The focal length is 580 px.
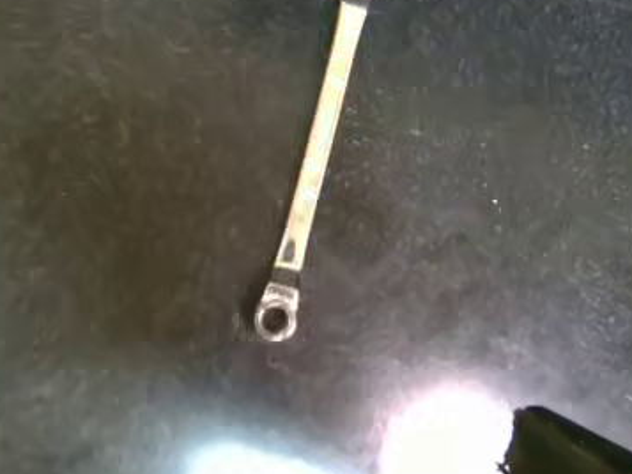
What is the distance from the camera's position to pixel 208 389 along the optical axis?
26.3 centimetres

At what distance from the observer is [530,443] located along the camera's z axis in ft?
0.31

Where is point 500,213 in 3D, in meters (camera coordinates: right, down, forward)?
(0.085, -0.011, 0.289)

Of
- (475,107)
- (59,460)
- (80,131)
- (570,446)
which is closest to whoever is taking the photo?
(570,446)

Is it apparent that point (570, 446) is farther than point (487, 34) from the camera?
No

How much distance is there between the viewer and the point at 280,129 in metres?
0.29

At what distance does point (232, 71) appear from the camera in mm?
288

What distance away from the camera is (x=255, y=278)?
0.896 ft

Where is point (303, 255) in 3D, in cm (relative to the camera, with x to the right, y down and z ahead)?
(-0.7, 0.9, 27.6)

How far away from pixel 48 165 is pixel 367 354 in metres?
0.18

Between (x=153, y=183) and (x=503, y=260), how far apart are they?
6.72 inches

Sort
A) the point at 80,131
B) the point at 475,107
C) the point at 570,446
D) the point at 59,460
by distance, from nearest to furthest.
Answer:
1. the point at 570,446
2. the point at 59,460
3. the point at 80,131
4. the point at 475,107

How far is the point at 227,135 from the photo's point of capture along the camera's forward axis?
11.13 inches

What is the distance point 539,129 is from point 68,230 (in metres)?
0.23

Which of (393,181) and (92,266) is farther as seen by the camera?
(393,181)

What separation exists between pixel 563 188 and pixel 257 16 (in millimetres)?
171

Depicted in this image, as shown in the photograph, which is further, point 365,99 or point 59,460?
point 365,99

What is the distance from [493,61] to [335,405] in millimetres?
185

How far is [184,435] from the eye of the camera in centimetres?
25.8

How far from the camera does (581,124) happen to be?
0.30 meters

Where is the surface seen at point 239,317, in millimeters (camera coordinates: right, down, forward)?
(-36, 38, 269)

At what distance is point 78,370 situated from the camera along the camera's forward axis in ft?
0.85

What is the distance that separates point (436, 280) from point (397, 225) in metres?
0.03
